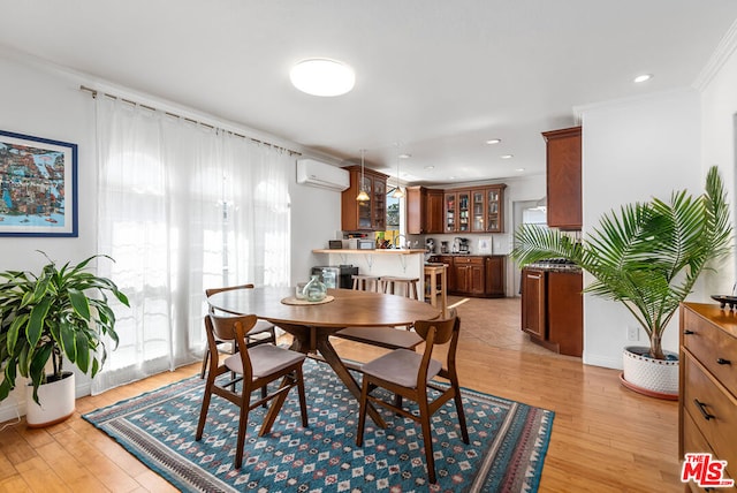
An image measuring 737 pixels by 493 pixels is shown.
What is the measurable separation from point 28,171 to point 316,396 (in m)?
2.51

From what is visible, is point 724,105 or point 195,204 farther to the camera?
point 195,204

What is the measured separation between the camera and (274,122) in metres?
3.54

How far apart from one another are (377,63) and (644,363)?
2941 mm

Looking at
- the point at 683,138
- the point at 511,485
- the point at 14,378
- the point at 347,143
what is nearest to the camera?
the point at 511,485

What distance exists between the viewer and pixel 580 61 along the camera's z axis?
233cm

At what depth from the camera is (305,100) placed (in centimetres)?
299

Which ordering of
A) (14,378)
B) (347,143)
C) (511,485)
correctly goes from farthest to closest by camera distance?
(347,143), (14,378), (511,485)

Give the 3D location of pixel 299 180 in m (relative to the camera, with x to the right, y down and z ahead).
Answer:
(-0.88, -0.85, 4.37)

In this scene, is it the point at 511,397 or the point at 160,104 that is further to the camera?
the point at 160,104

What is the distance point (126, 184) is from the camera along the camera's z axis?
8.96 feet

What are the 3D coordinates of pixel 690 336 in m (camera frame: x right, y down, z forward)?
(1.41, 0.40, 1.49)

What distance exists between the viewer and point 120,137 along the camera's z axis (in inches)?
106

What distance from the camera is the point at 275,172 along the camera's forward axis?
4008 mm

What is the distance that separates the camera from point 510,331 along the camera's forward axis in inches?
171

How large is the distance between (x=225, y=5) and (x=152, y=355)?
2.73 meters

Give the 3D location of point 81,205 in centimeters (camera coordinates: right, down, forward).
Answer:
(-215, -31, 254)

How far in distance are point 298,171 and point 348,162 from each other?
1201 millimetres

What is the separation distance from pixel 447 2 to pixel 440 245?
6.20 metres

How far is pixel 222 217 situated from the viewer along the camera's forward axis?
3430 mm

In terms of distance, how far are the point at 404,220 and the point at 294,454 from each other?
576 cm

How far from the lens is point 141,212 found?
2.81m

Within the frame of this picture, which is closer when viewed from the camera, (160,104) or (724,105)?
(724,105)
